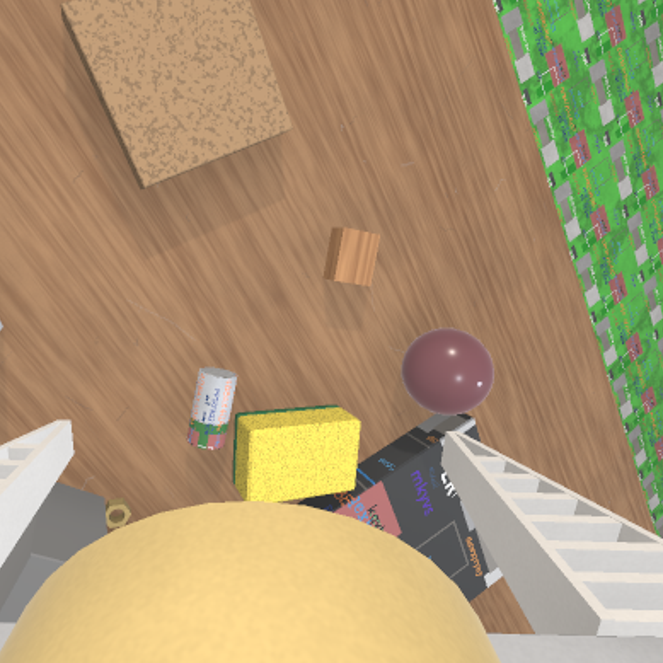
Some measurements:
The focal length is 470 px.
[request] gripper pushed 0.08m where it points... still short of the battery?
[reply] Yes.
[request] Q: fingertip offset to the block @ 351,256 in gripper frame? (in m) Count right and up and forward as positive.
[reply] (+0.062, +0.018, +0.221)
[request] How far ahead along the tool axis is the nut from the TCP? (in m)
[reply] 0.156
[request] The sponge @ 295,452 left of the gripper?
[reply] No.
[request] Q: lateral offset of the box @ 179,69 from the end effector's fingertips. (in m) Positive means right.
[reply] -0.047
